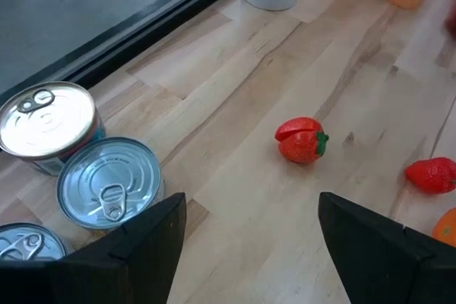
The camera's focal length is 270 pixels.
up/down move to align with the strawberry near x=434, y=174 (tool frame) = 2.0 inches down.
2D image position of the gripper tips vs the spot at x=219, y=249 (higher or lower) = Higher.
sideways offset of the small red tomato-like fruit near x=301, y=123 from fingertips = 2.3 inches right.
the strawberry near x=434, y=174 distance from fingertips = 9.3 inches.
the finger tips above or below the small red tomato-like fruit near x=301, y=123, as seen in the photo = Below.
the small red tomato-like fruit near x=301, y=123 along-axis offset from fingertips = 6.5 inches.
